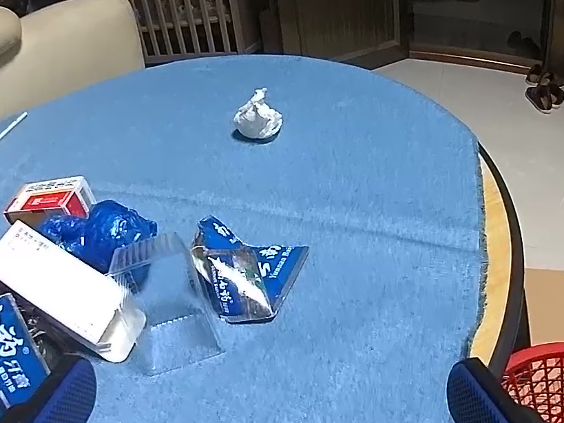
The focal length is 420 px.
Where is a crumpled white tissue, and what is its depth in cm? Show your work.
Pixel: (257, 118)
Opposite edges: (244, 104), (276, 134)
Span in pixels = √((276 - 244)² + (134 - 104)²) = 44 px
Real span ≈ 5.0 cm
Distance from the camera = focal length · real span / span in pixels = 420 · 5.0 / 44 = 47.7 cm
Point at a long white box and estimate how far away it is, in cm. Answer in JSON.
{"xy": [61, 289], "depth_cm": 26.0}
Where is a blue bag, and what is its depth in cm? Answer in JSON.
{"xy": [102, 233], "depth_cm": 29.4}
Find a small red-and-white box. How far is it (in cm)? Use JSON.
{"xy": [50, 196], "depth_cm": 36.4}
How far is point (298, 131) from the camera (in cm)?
48.7
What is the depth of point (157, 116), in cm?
58.0
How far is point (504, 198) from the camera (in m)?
0.349
